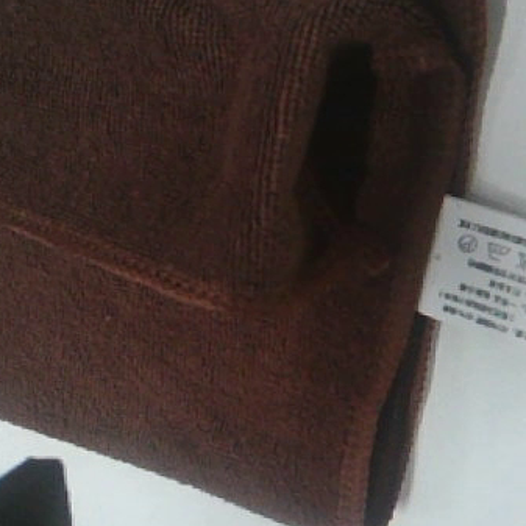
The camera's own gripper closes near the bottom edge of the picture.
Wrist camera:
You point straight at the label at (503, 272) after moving 0.034 meters right and 0.022 meters up.
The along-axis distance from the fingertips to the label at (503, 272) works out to 0.047 meters.
